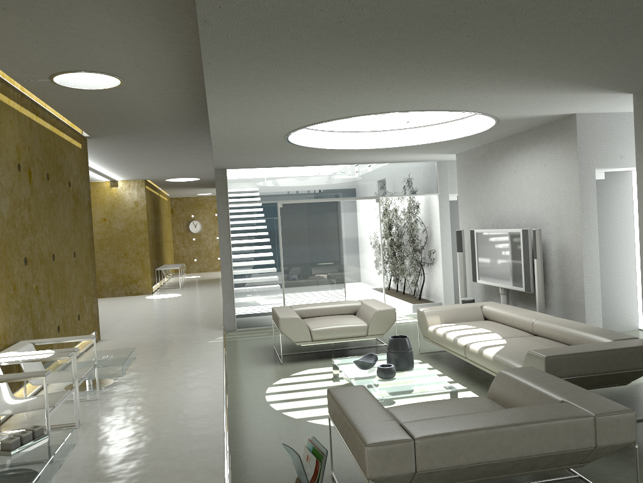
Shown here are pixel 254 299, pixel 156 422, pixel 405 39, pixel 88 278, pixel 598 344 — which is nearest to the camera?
pixel 405 39

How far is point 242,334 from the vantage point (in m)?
8.87

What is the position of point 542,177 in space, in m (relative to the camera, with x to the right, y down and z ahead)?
(2.67, -0.77, 6.73)

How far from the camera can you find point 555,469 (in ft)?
9.96

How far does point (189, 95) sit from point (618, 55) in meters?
4.63

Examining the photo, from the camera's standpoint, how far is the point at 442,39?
3.31m

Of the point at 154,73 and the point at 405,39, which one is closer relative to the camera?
the point at 405,39

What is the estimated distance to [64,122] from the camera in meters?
7.77

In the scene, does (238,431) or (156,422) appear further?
(156,422)

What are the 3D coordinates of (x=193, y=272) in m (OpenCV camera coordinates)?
(-5.50, 1.34, 23.97)

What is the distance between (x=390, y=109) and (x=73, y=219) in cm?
512

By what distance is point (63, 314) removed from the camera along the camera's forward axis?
7.22 metres

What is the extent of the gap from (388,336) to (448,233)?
9.04 ft

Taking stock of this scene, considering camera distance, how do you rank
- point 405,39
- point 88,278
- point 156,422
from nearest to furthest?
point 405,39, point 156,422, point 88,278

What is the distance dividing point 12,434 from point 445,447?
9.97 feet

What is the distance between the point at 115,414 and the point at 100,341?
4.18 meters

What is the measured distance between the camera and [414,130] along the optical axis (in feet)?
25.3

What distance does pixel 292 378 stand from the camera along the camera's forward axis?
239 inches

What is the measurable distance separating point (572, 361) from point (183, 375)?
4260 mm

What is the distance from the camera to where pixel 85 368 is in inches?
216

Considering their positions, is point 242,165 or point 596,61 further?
point 242,165

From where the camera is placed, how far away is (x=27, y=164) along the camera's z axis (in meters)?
6.22

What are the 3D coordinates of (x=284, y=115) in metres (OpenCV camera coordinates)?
(-0.35, -1.19, 5.25)
